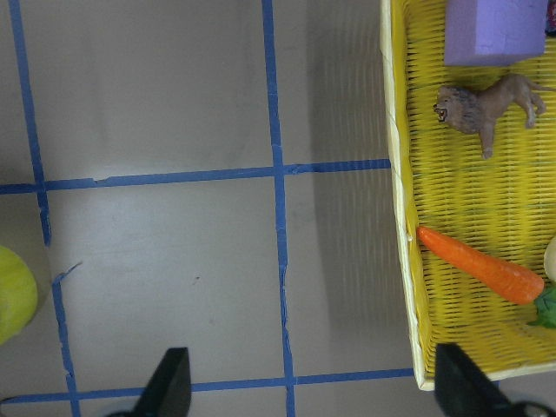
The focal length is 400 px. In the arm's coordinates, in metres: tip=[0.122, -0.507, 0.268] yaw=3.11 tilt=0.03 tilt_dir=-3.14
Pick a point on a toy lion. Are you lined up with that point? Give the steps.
Toy lion: pixel (470, 112)
Spot straight below the gripper: (285, 239)
Error right in the image ~ 0.171 m
Error up in the image ~ 0.120 m
Image right, in the arm's axes = (cos(yaw), sin(yaw)) = (cos(3.11), sin(3.11)) = (-1.000, 0.032)
Image up, in the arm's axes = (-sin(yaw), cos(yaw)) = (-0.032, -1.000)
Move = error right * image right + error up * image up = 0.171 * (-1.000, 0.032) + 0.120 * (-0.032, -1.000) = (-0.175, -0.115) m
Goal = tip + move = (0.122, -0.507) + (-0.175, -0.115) = (-0.053, -0.622) m
Length of the move = sqrt((-0.175)**2 + (-0.115)**2) = 0.209 m
Lined up (within 0.02 m)? 0.209 >= 0.02, so no
